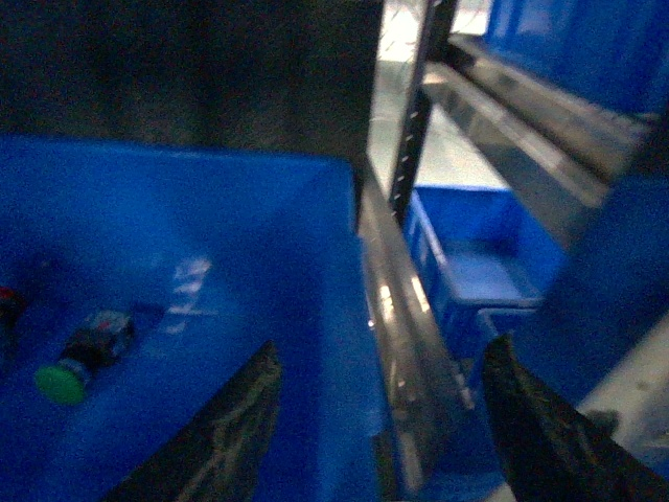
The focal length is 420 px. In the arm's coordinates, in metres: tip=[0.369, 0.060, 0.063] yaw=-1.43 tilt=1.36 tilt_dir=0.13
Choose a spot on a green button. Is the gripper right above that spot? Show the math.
Green button: pixel (59, 384)
Going straight down, the gripper lands at: (358, 452)
Gap right in the picture ≈ -0.206 m
Gap up in the picture ≈ 0.101 m
Picture right, in the arm's axes = (cos(yaw), sin(yaw)) = (cos(-1.43), sin(-1.43)) = (0.140, -0.990)
Picture up, in the arm's axes = (-sin(yaw), cos(yaw)) = (0.990, 0.140)
Move = gap right × picture right + gap up × picture up = -0.206 × (0.140, -0.990) + 0.101 × (0.990, 0.140) = (0.071, 0.218) m
New position = tip + move = (0.369, 0.060) + (0.071, 0.218) = (0.440, 0.278) m
Distance to move = √(0.071² + 0.218²) = 0.229 m
Lined up (within 0.02 m)? 0.229 ≥ 0.02, so no
